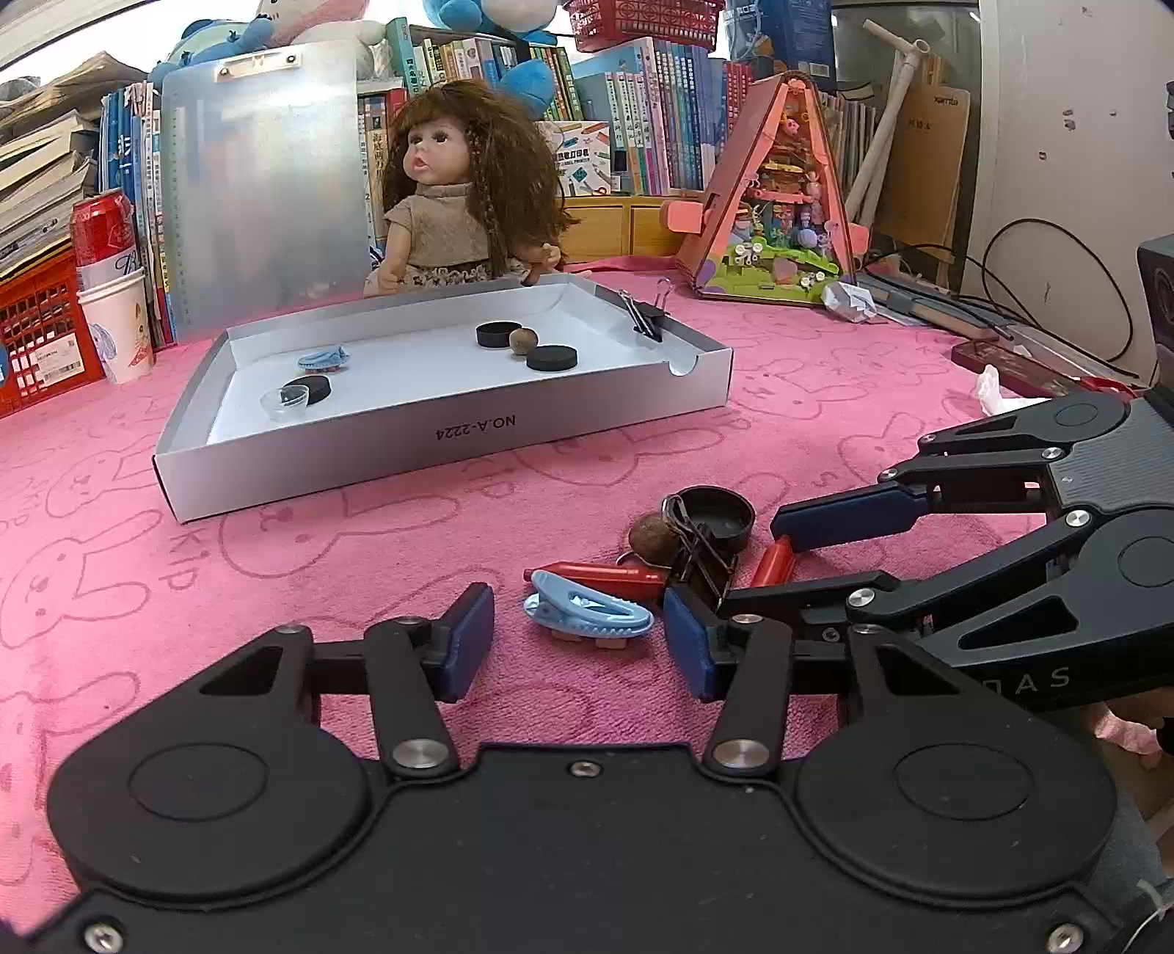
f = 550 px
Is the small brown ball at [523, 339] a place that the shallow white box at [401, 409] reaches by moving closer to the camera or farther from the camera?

farther

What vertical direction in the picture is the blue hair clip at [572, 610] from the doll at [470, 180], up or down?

down

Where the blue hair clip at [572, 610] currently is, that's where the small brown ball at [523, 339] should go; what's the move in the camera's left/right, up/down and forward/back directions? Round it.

4 centimeters right / 13 centimeters down / 21 centimeters back

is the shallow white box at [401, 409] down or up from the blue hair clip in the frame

up

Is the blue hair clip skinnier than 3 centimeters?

yes

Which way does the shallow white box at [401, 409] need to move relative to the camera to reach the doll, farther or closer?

farther

